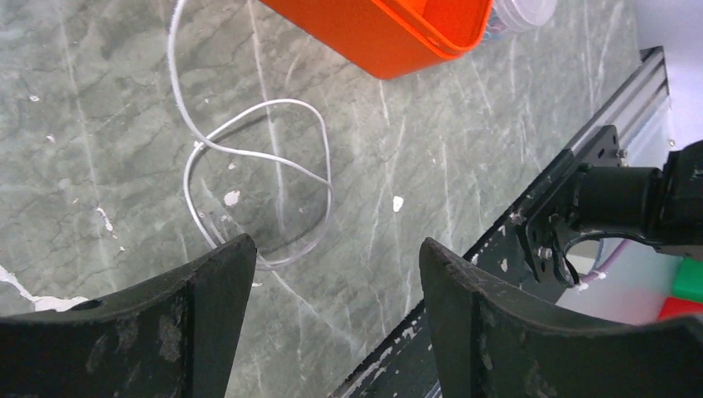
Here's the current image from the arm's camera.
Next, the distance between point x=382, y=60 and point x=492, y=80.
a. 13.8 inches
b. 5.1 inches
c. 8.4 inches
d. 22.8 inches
b
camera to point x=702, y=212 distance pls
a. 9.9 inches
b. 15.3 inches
a
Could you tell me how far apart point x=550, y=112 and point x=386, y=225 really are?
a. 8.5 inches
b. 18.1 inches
a
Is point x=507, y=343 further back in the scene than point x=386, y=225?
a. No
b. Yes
a
